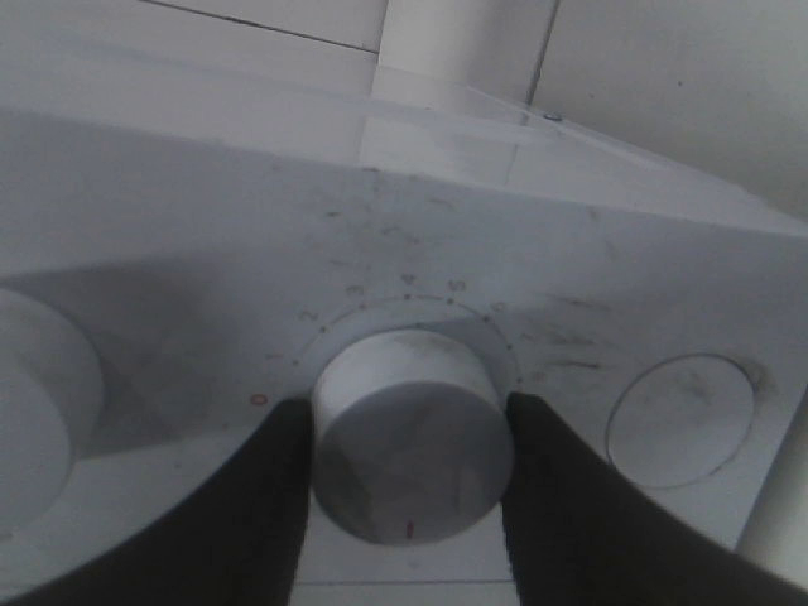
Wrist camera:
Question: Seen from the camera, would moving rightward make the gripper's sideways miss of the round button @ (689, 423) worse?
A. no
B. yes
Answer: A

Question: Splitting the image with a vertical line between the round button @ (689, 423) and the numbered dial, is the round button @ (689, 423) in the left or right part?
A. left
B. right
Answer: B

